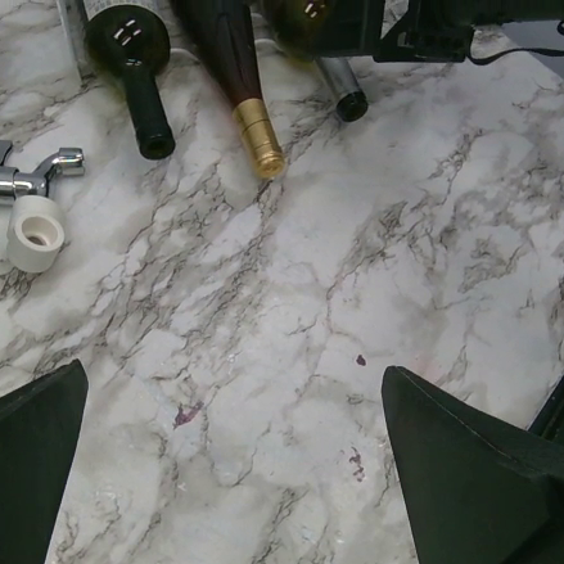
how far forward along the gripper's axis is the white cap relative to the finger tips
I need it in metres. Approx. 0.196 m.
Sideways distance, fingertips to the white cap? I need it in metres. Looks like 0.152 m left.
Give the horizontal offset in the image from the fingertips to the bottle at x=125, y=31. I need it in metres. 0.099 m left, roughly.
How far forward must the end effector still travel before its fingertips draw level with the bottle at x=125, y=31? I need it in metres. Looks like 0.357 m.
